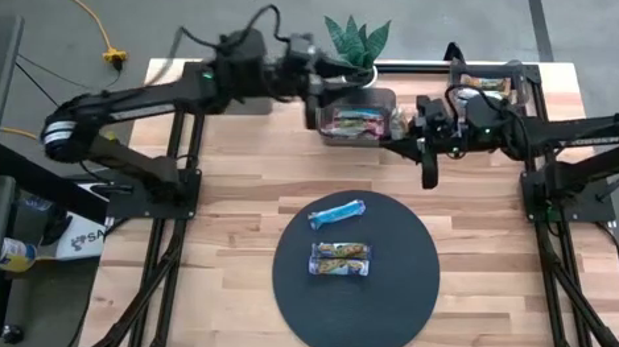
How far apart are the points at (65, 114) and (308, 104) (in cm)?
40.3
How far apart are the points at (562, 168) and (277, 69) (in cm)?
63.5
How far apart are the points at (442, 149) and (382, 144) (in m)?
0.110
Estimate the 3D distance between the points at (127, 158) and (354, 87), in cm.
46.1
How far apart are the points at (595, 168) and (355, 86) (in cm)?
50.9
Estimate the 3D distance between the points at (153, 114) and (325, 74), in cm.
29.2
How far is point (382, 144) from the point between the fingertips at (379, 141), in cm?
1.1
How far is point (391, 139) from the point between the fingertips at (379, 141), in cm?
2.3
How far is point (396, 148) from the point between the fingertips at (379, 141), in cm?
3.6
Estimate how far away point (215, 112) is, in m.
0.699
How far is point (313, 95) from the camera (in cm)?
66.5
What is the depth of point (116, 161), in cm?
78.1
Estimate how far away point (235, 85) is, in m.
0.705
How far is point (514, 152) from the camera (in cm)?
72.0
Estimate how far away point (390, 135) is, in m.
0.785
